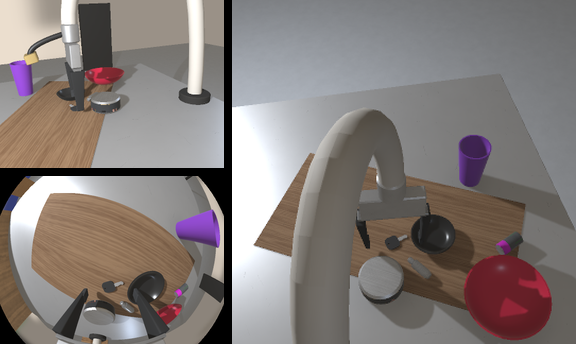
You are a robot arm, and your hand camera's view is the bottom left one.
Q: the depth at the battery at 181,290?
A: 0.146 m
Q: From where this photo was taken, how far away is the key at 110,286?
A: 0.158 m
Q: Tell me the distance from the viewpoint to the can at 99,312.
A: 0.139 m
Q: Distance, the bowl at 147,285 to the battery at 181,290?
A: 0.134 m
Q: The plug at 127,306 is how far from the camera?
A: 0.157 m
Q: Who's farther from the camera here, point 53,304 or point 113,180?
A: point 53,304
